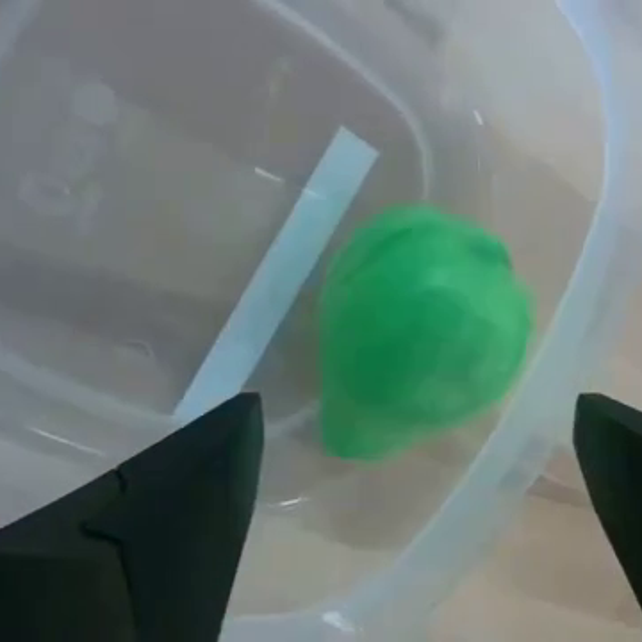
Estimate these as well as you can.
Is the tool center point of the end effector to the right of the tupperware at 596,268? Reply YES or NO.
Answer:
NO
The green toy at 421,339: which way does the tupperware at 596,268 have to move to get there, right or left?
Answer:
left
